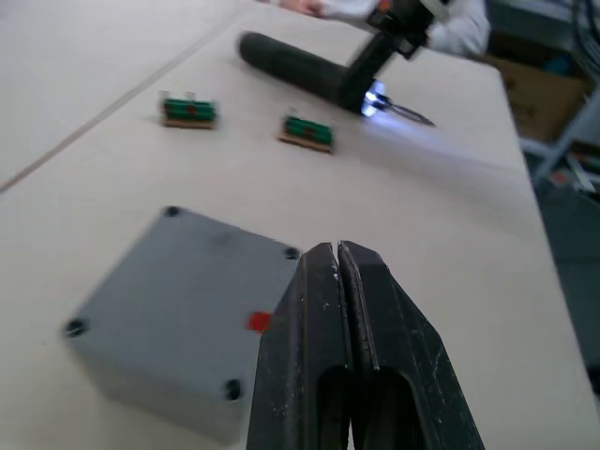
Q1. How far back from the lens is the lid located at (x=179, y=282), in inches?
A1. 6.0 in.

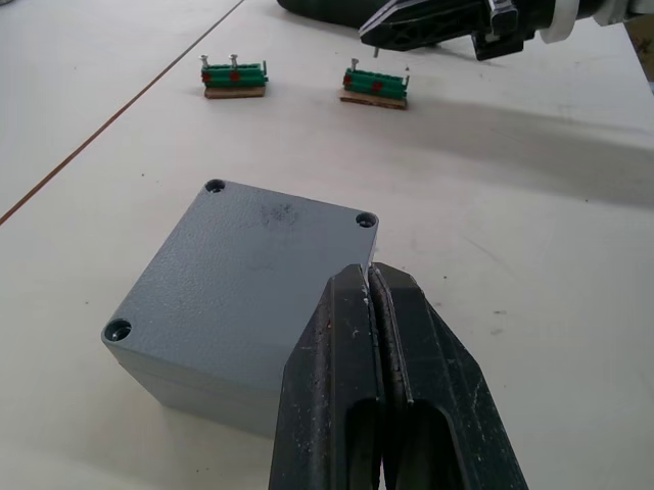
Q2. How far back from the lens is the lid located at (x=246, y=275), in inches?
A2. 5.3 in.

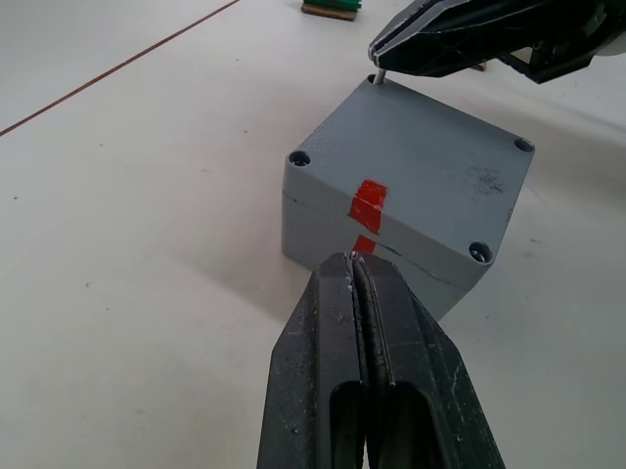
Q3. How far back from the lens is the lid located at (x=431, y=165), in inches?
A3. 5.5 in.

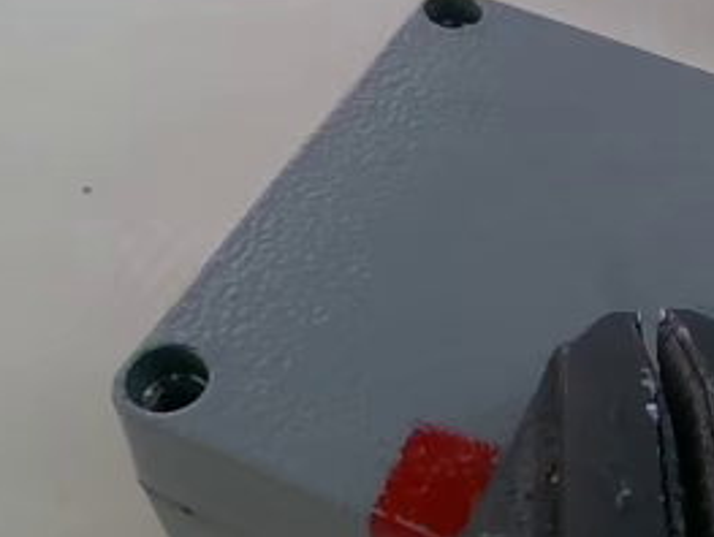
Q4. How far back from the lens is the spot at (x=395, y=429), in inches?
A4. 3.9 in.

